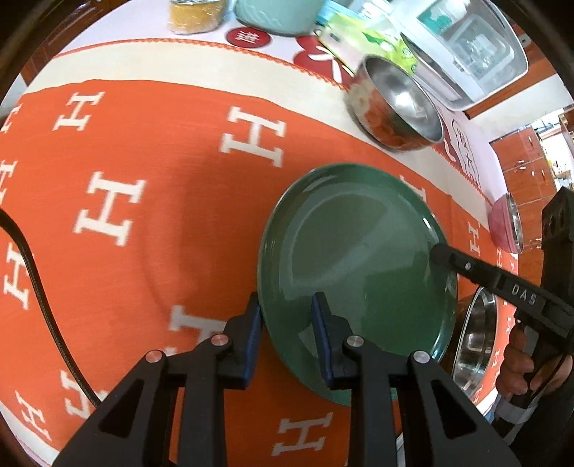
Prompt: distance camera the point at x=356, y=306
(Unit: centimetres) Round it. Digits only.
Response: 14

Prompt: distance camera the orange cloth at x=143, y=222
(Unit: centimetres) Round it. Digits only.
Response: 12

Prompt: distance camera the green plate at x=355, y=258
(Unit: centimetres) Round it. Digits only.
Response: 15

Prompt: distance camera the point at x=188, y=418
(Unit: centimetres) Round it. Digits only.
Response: 4

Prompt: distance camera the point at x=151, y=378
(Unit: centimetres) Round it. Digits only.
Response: 5

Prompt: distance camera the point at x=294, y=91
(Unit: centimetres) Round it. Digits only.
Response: 17

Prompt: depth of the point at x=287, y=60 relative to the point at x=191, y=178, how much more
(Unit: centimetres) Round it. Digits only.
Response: 5

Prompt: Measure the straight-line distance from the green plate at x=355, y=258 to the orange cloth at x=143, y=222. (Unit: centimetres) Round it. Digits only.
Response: 14

